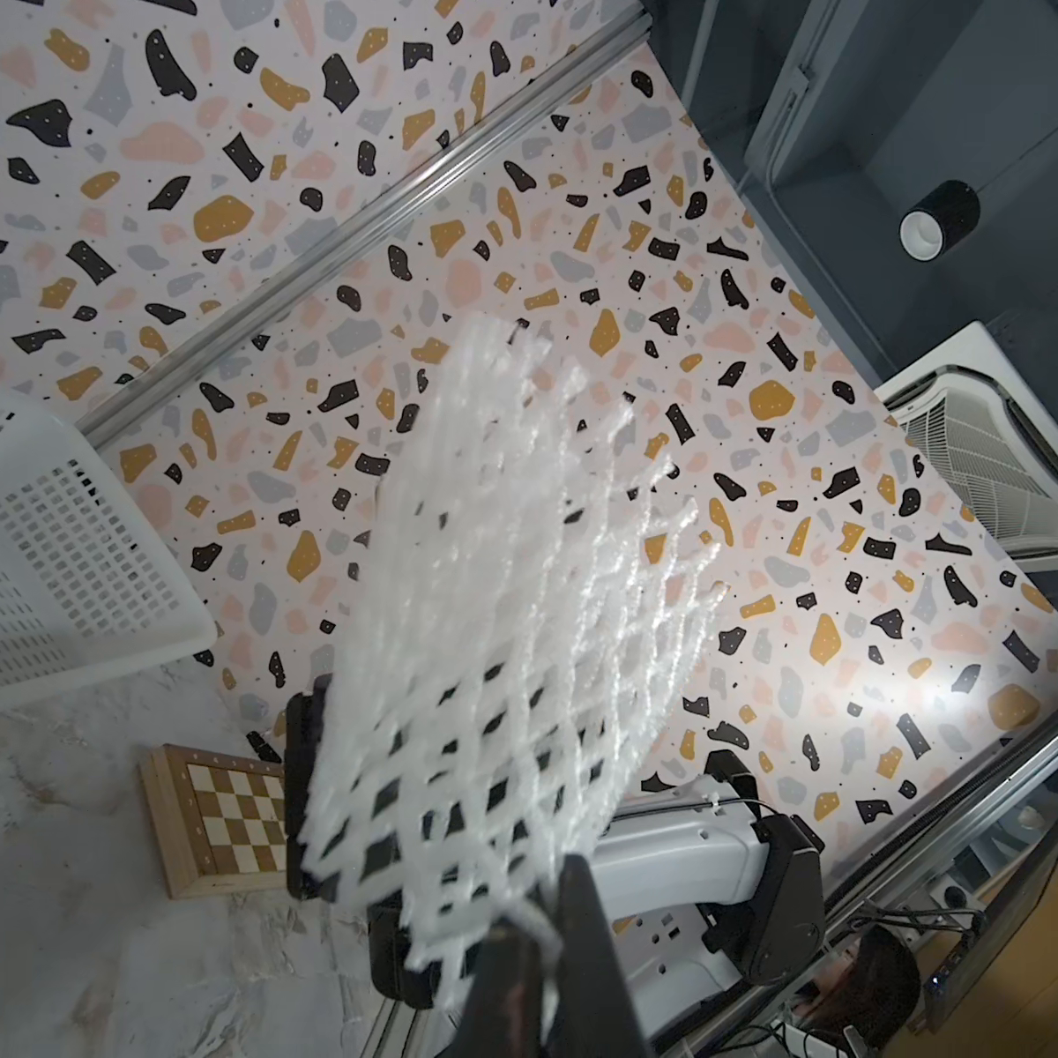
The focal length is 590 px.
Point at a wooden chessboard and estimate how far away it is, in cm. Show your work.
Location: (218, 799)
Endpoints: (210, 752), (223, 892)
Apparent size = √((223 − 210)² + (892 − 752)²) = 141 px
Physical size ≈ 12.3 cm
Depth = focal length × physical size ÷ apparent size = 590 × 12.3 ÷ 141 = 51.5 cm
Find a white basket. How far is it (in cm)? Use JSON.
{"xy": [41, 597], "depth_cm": 53.3}
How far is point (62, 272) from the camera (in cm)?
58.9
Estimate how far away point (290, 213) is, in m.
0.707
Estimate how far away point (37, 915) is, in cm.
38.0
